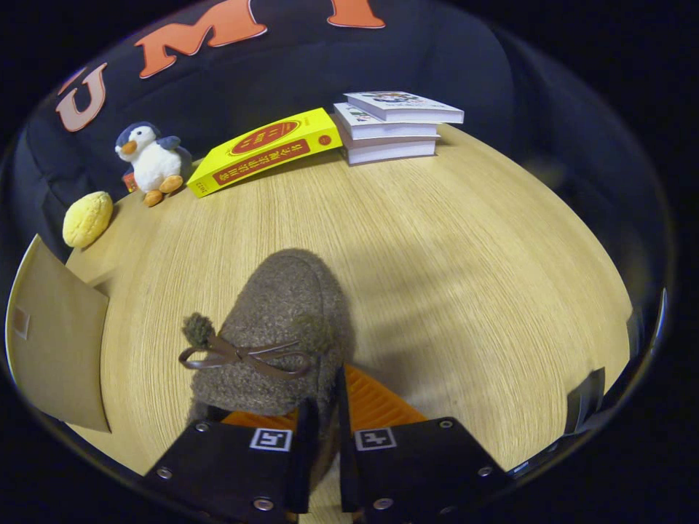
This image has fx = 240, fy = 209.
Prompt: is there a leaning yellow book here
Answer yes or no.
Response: Yes.

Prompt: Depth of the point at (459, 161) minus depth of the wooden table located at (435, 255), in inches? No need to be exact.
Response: ~5 inches.

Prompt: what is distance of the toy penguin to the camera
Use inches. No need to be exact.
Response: ~13 inches.

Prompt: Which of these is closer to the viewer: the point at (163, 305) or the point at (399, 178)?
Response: The point at (163, 305).

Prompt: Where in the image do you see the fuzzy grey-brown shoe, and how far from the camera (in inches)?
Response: (277, 327), 5 inches

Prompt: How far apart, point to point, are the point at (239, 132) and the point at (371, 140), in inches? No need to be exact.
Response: ~17 inches.

